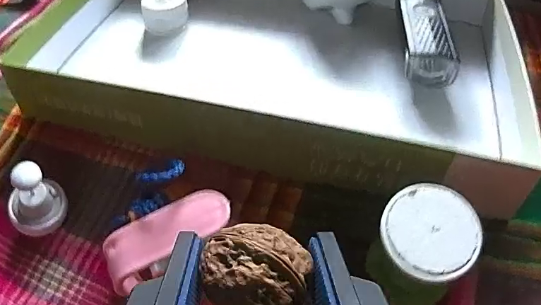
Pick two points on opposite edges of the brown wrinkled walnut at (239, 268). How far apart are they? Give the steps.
True span ≈ 2.8 cm
Edges: (201, 256), (305, 290)
Span in pixels = √((305 − 201)² + (290 − 256)²) = 109 px
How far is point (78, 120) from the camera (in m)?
0.193
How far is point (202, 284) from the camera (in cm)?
11.0
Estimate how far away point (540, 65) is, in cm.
22.1
